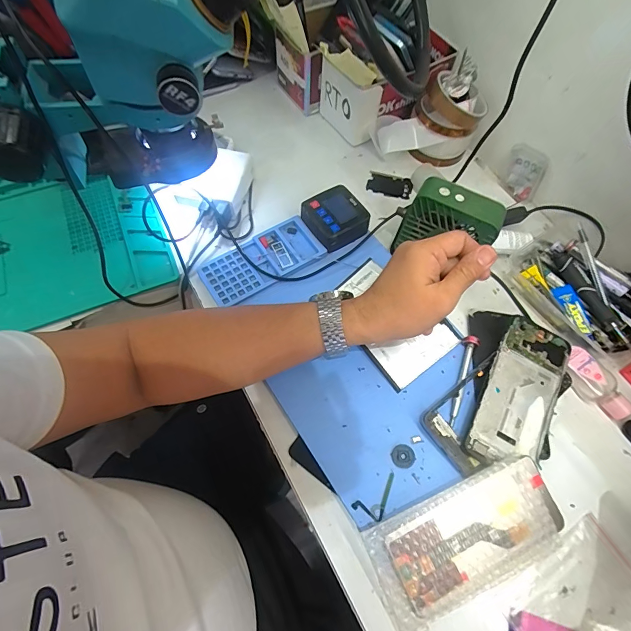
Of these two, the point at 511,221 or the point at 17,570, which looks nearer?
the point at 17,570

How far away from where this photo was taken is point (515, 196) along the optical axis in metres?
0.542

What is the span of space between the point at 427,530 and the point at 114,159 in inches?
19.08

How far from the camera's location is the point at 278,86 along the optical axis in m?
0.617

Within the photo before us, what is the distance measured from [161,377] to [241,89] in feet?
1.676

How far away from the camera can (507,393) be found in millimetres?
389

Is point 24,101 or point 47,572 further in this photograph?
point 24,101

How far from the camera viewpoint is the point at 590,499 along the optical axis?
1.212ft

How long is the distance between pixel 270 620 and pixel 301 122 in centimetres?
66.5

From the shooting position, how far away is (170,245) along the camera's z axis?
446 mm

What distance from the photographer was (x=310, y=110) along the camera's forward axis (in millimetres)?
587

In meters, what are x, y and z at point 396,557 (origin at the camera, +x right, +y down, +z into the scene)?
(0.071, 0.210, 0.323)

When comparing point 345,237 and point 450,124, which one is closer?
point 345,237

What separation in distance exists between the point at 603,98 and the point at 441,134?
0.598 ft

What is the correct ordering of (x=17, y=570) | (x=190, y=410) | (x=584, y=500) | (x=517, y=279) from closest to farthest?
(x=17, y=570)
(x=584, y=500)
(x=517, y=279)
(x=190, y=410)

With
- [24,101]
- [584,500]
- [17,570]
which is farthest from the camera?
[584,500]

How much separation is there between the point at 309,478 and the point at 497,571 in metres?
0.185

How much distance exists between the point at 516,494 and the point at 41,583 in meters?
0.368

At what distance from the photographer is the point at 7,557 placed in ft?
0.639

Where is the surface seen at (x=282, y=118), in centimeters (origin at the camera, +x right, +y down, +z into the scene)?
(-5.3, -31.6, 59.4)

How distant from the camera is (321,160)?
56.1 cm

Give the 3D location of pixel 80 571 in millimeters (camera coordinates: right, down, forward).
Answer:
(-156, 170, 247)

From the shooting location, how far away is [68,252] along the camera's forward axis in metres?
0.470
